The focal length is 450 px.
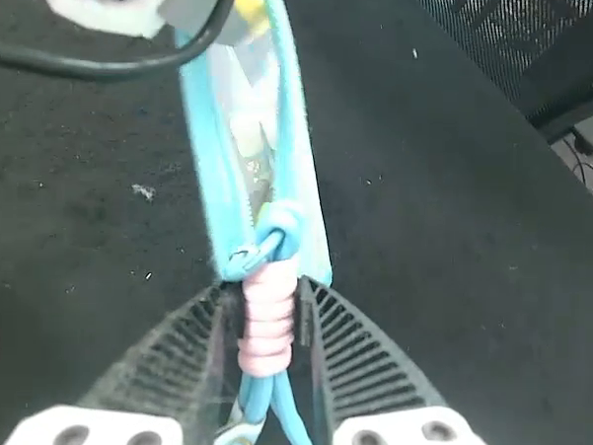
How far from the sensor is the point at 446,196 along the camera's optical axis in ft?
1.260

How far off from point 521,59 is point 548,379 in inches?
12.37

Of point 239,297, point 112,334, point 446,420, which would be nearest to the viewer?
point 446,420

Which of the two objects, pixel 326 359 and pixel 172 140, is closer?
pixel 326 359

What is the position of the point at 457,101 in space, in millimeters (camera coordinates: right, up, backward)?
(155, 117, -430)

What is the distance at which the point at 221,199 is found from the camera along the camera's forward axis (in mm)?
139

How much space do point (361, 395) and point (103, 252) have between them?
9.91 inches

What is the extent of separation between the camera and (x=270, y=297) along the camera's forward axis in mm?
127

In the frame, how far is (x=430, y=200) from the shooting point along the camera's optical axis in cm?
37.9

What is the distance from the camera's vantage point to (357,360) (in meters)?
0.096

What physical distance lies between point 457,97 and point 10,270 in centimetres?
39.6

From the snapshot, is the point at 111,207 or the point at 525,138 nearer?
the point at 111,207

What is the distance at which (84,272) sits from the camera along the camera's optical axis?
289 millimetres

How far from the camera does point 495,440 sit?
31.8 centimetres

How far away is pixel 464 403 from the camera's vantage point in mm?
322

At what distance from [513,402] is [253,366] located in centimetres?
28.2

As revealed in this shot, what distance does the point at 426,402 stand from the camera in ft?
0.282

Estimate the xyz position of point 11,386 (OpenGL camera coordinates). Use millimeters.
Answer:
(-162, -93, -256)

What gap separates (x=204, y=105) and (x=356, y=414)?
0.338 feet

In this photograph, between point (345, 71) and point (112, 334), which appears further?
point (345, 71)

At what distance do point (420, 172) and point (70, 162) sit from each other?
27.6 centimetres

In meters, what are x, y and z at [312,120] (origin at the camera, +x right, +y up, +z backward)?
(0.013, 0.087, -0.379)

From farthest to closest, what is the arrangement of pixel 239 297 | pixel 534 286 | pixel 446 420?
pixel 534 286 > pixel 239 297 > pixel 446 420
